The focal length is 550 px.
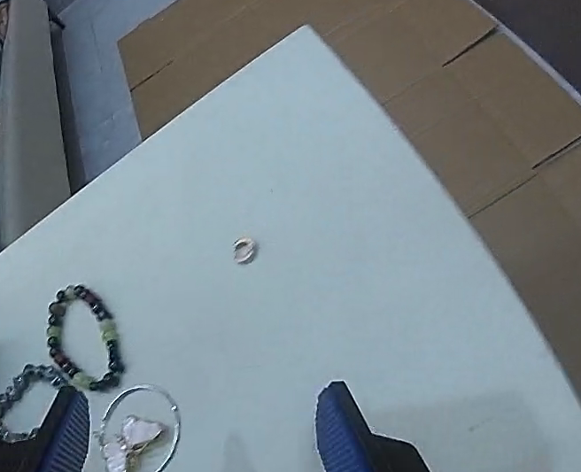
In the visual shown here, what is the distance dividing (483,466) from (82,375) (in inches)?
8.59

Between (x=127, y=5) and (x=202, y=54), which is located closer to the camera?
(x=202, y=54)

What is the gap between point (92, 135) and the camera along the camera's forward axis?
3.940 feet

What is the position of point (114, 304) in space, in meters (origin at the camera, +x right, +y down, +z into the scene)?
(-0.103, 0.040, 0.307)

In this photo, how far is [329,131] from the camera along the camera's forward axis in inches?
11.55

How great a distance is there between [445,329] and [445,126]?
2.132ft

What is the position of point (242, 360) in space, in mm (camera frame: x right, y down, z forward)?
(-22, 60, 256)

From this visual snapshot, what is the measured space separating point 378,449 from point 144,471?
0.633 feet

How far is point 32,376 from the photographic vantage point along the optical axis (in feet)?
1.013

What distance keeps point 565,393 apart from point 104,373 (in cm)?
23.5

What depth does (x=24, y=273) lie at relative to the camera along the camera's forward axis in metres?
0.357

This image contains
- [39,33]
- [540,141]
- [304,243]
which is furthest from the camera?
[39,33]

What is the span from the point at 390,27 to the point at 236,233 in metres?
0.794

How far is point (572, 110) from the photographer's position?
0.723 m

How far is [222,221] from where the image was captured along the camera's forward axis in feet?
0.981

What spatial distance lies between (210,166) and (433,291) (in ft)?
0.519

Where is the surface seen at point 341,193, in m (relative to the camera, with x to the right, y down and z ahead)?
(0.026, -0.021, 0.272)

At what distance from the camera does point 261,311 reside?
0.263 metres

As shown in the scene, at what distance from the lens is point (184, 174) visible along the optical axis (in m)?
0.330

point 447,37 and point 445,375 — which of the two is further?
point 447,37

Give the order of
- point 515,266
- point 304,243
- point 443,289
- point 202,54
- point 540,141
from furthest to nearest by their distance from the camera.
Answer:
1. point 202,54
2. point 540,141
3. point 515,266
4. point 304,243
5. point 443,289

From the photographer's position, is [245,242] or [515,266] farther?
[515,266]

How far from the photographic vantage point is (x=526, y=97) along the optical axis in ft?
2.518
